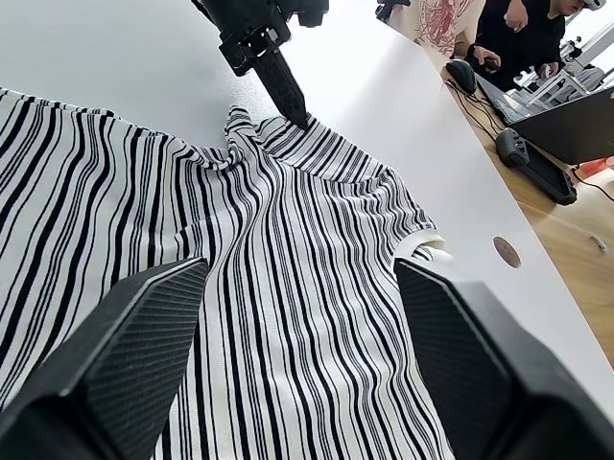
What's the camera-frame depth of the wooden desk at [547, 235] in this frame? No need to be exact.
49 centimetres.
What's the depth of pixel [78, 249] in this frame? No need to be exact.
16 centimetres.
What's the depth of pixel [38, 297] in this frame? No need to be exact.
14 centimetres.
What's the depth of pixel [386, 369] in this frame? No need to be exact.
20 centimetres.
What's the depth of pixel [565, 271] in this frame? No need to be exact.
45 centimetres.
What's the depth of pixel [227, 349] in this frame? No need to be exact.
17 centimetres.
